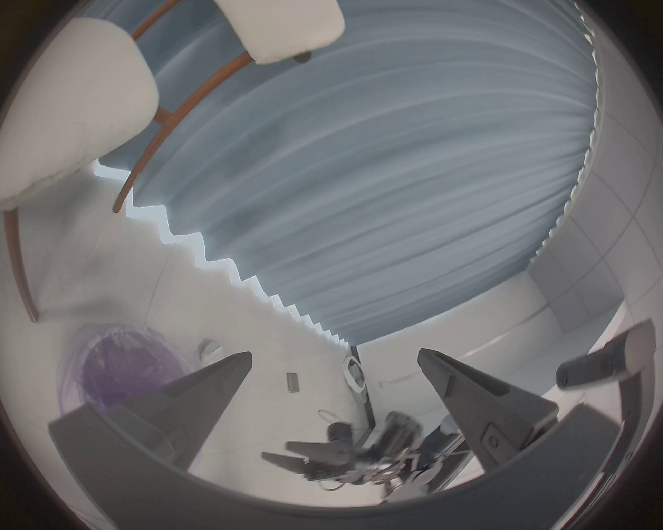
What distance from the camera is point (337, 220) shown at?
69.6 cm

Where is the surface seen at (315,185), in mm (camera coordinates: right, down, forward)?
(-52, -264, 555)

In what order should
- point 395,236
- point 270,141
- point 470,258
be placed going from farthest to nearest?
1. point 470,258
2. point 395,236
3. point 270,141

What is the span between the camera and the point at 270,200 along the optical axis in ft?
1.897

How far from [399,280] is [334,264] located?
473mm

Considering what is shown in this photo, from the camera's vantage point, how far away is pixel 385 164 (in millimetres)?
513

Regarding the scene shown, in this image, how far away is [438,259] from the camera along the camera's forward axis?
0.987 meters

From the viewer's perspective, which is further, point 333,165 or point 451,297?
point 451,297

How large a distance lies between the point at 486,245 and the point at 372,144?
3.455ft

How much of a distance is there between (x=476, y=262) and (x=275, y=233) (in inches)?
53.10

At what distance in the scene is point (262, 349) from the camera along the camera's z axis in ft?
2.729

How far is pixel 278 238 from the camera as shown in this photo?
2.363 feet

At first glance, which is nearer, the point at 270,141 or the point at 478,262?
the point at 270,141

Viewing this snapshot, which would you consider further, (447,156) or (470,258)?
(470,258)

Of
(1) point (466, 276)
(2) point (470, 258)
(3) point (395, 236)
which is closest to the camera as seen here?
(3) point (395, 236)

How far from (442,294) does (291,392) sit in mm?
1361

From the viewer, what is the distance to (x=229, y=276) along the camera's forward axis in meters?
0.852

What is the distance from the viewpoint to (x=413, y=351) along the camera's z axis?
5.798ft

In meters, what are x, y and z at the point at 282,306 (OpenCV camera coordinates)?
(-0.337, 0.283, 1.185)

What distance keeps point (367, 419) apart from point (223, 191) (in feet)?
7.556

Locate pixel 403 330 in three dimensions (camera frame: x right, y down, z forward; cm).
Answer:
(83.5, 75.6, 192.3)

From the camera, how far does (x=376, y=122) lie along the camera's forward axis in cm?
42.8

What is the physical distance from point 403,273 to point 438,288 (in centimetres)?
48.3
